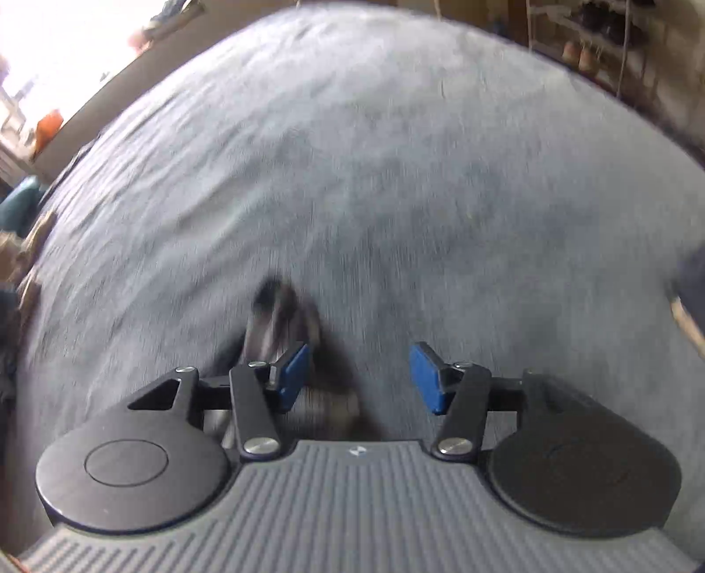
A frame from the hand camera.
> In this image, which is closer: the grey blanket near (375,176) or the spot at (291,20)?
The grey blanket near (375,176) is closer.
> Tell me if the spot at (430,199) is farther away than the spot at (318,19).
no
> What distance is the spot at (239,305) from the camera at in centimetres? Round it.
I'd say 25 centimetres.
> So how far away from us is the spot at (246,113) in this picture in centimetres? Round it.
It's about 42 centimetres away.
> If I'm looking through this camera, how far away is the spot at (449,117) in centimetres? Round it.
29 centimetres.
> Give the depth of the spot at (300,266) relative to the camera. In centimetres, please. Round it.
Approximately 25 centimetres.
